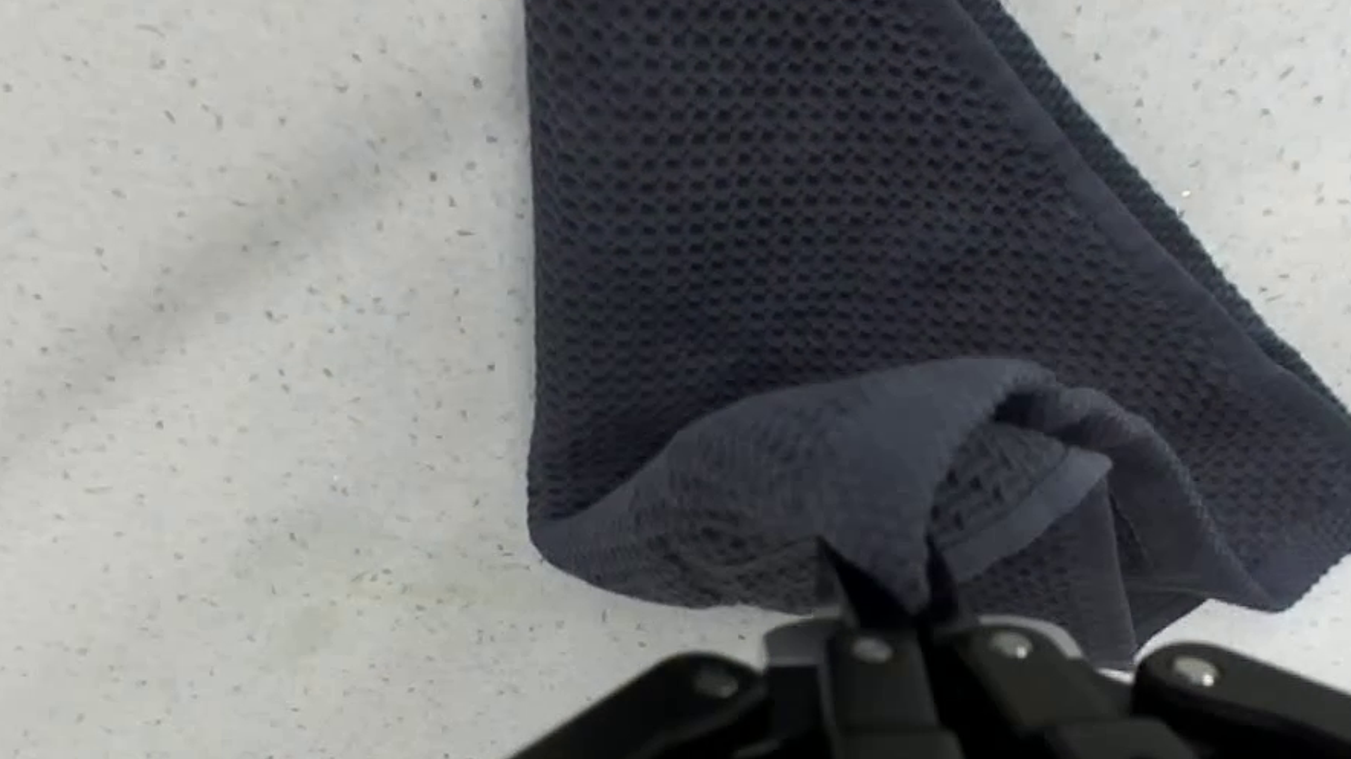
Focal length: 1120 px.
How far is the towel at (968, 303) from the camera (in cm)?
29.4
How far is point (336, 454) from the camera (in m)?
0.326
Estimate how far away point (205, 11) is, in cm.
26.1
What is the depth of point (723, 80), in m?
0.264
